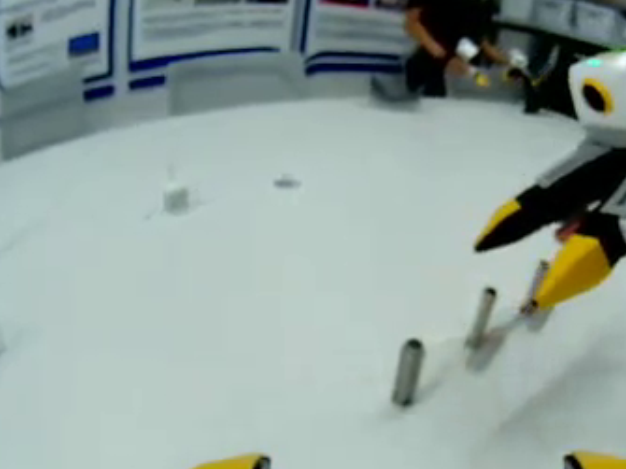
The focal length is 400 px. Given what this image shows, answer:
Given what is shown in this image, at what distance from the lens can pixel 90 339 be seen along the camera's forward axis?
30.8 centimetres

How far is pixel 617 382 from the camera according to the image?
25.0cm

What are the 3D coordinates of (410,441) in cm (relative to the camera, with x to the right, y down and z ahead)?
(5.8, 13.5, 22.8)

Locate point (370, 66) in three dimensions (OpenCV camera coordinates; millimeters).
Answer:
(341, -1150, 2523)

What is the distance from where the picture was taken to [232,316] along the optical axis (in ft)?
1.114

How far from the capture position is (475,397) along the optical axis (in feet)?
0.842

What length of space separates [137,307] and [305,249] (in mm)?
190

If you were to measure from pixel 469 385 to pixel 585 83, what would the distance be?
0.235 m

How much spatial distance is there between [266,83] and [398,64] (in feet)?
5.974

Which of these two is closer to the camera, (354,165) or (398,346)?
(398,346)

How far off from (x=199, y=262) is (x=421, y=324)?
23.5 centimetres

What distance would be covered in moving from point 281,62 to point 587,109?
1.043 metres

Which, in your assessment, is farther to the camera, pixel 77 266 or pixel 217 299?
pixel 77 266

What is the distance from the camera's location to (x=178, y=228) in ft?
1.549

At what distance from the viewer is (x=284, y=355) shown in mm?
300

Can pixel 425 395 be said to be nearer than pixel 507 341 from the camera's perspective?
Yes

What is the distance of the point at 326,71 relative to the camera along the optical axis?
2.394 m

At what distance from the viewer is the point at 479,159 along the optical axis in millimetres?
755

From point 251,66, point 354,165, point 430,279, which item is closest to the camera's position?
point 430,279

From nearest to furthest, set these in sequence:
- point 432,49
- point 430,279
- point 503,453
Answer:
point 503,453 → point 430,279 → point 432,49

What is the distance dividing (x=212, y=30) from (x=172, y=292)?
199.3 centimetres

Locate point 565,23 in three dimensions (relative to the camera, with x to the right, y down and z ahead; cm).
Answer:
(153.7, -147.2, 196.5)

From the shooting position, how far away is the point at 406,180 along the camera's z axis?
62.1 centimetres
